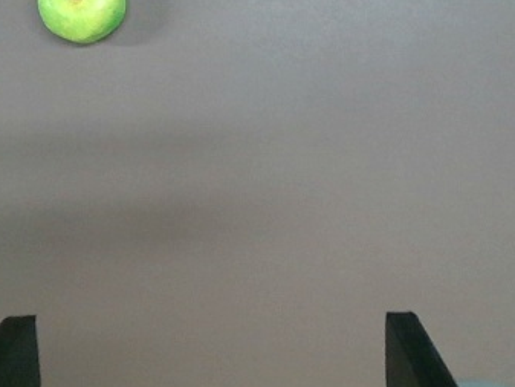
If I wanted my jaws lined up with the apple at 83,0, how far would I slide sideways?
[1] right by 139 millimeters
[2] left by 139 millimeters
[2]
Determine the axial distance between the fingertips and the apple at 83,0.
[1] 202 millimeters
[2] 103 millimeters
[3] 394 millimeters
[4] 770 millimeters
[3]
